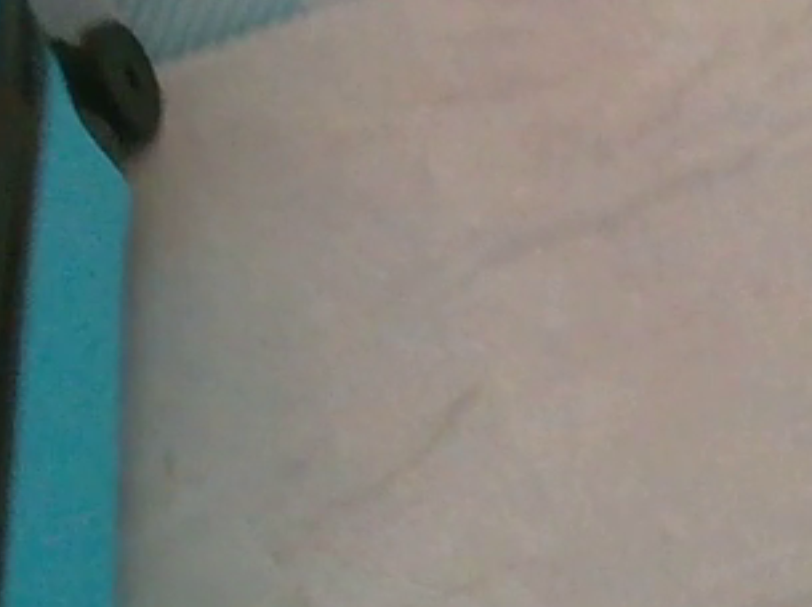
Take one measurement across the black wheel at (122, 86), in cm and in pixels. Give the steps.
Actual size ≈ 5.5 cm
Edges: (78, 42), (159, 123)
Size in the image = √((159 − 78)² + (123 − 42)²) = 115 px
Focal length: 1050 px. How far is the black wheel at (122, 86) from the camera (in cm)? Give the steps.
Distance = focal length × actual size ÷ size in the image = 1050 × 5.5 ÷ 115 = 50.2 cm
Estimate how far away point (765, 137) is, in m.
0.417
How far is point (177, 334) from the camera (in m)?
0.441
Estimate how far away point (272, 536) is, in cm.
37.8
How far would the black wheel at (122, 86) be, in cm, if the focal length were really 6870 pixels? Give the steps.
Distance = focal length × actual size ÷ size in the image = 6870 × 5.5 ÷ 115 = 328.6 cm
